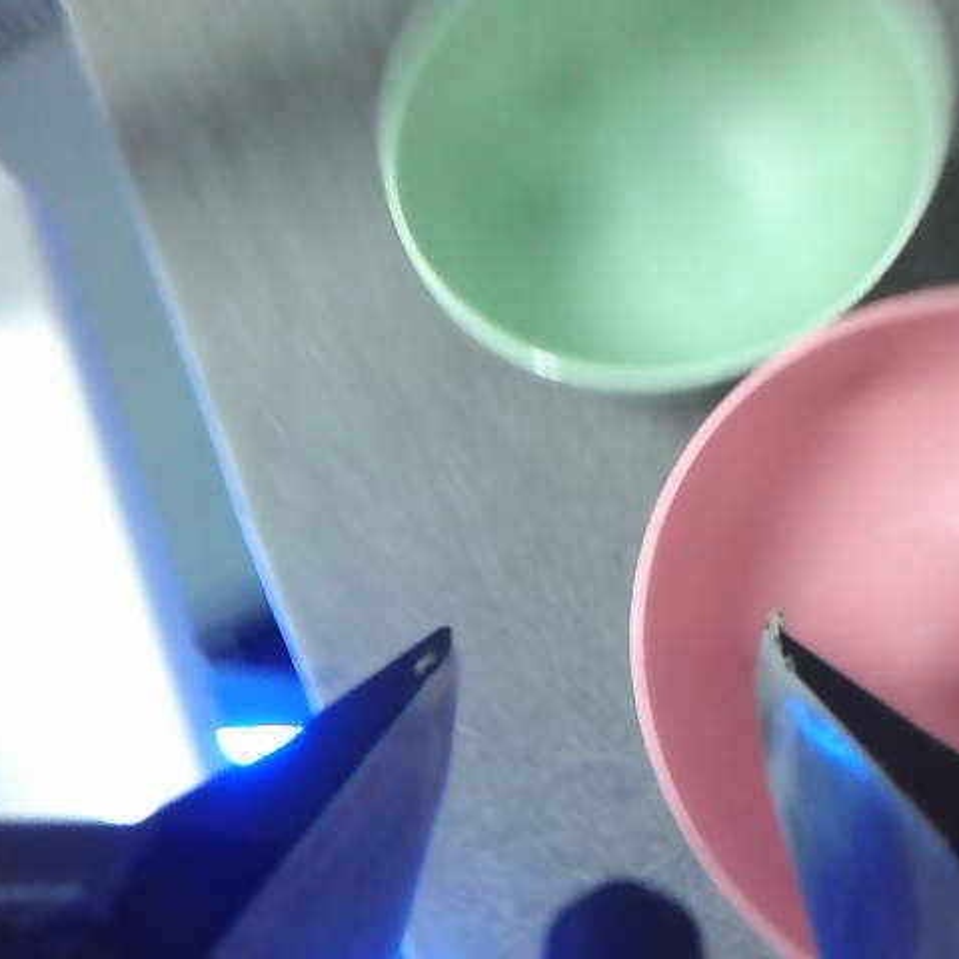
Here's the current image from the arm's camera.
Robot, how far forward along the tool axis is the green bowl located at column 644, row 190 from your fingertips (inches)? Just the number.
7.5

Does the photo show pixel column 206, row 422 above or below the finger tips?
above

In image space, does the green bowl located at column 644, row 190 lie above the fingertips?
yes

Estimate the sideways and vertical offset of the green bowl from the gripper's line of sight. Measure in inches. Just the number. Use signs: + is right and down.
0.5, -2.1

